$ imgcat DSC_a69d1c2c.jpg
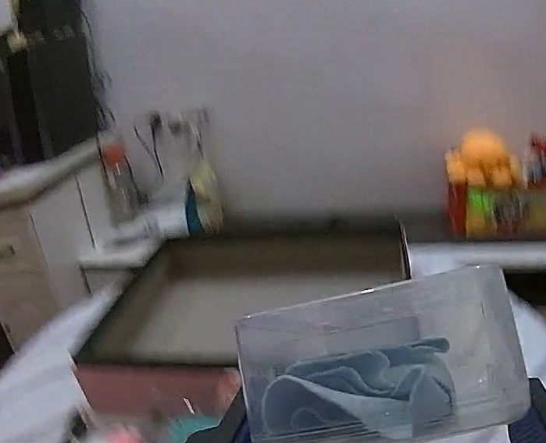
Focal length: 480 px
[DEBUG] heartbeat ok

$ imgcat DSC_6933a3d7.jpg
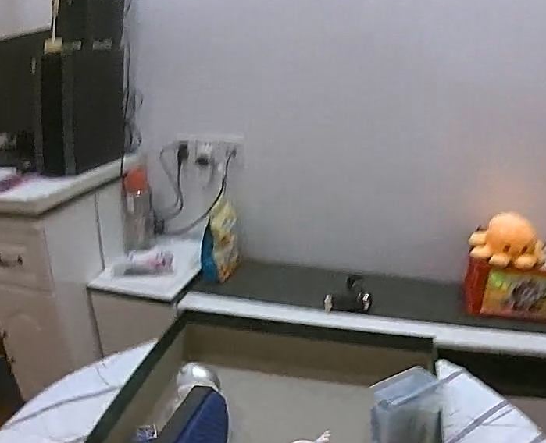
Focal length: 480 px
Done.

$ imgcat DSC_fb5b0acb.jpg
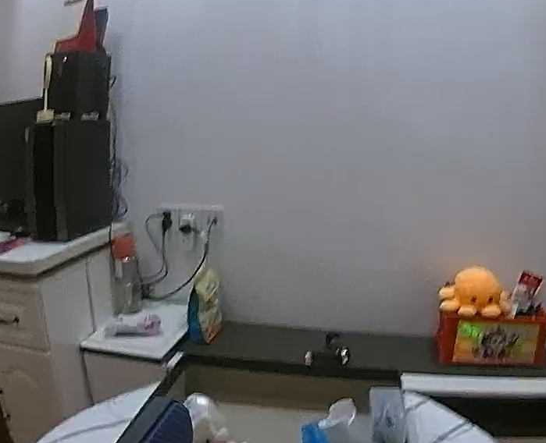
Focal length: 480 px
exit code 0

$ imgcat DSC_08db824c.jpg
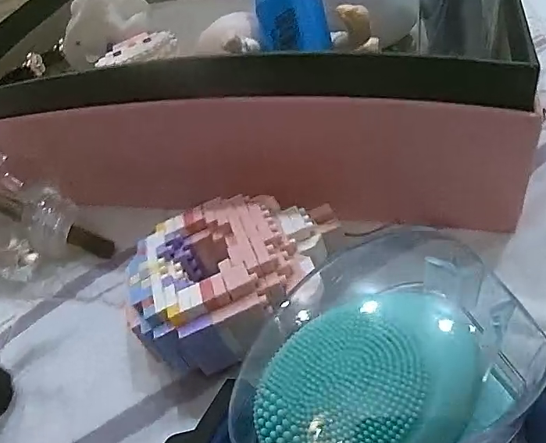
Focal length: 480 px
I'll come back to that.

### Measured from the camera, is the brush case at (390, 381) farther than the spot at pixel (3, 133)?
no

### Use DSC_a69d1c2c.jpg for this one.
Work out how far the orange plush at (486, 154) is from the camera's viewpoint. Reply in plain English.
The depth is 1.19 m.

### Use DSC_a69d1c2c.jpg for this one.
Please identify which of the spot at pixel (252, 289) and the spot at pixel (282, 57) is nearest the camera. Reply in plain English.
It looks like the spot at pixel (252, 289) is nearer.

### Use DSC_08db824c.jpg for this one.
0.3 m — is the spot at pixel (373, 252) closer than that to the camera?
yes

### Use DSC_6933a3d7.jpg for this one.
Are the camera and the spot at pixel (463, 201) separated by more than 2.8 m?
no

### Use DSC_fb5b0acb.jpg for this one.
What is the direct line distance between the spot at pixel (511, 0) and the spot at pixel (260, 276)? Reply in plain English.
roughly 1.22 m

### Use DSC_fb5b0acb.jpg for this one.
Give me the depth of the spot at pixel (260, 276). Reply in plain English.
Roughly 1.60 m from the viewpoint.

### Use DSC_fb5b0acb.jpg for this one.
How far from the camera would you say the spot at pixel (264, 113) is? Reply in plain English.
About 1.51 m.

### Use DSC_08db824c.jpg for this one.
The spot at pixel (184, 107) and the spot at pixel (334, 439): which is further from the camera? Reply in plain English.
It's the spot at pixel (184, 107).

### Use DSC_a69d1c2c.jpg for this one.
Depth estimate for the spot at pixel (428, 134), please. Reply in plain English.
The depth is 1.39 m.

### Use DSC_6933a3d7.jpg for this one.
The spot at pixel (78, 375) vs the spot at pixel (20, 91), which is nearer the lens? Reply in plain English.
the spot at pixel (78, 375)

